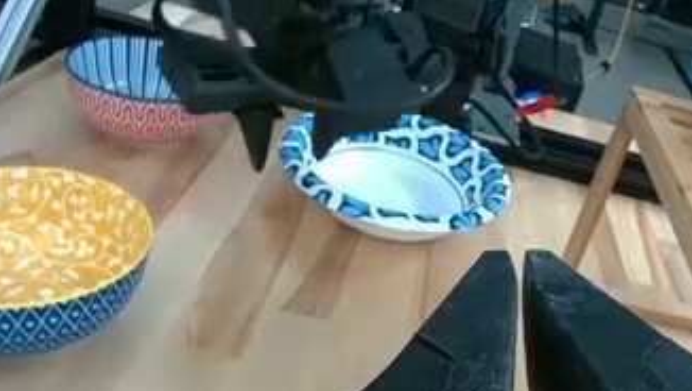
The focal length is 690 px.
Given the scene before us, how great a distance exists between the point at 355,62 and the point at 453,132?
8.89 inches

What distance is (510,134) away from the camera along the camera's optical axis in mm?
673

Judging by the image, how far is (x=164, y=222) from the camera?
1.650 feet

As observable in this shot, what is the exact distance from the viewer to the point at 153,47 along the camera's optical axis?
0.614m

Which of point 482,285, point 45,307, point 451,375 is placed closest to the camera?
point 451,375

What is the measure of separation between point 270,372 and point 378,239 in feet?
0.523

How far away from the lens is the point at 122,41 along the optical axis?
0.603m

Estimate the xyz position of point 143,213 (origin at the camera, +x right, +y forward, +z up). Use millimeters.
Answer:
(-110, 411, -10)

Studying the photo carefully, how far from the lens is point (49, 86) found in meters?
0.636

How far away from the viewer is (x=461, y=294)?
0.088 meters

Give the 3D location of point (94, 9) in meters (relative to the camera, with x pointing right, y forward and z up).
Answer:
(-0.234, 0.701, 0.177)

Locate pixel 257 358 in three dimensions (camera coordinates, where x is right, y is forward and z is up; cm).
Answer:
(-4.8, 41.0, -9.2)

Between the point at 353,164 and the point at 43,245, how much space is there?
0.251m

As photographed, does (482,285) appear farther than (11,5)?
No

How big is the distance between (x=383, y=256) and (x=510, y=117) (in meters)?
0.264

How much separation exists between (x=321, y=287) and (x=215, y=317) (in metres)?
0.073

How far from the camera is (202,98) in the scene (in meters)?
0.405

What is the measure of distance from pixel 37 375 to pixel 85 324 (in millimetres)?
41

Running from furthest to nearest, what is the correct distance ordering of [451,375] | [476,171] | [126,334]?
1. [476,171]
2. [126,334]
3. [451,375]

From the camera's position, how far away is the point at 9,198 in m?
0.426

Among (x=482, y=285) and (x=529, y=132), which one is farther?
(x=529, y=132)

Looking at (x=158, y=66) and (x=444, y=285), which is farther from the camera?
(x=158, y=66)

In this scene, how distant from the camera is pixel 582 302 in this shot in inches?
3.27
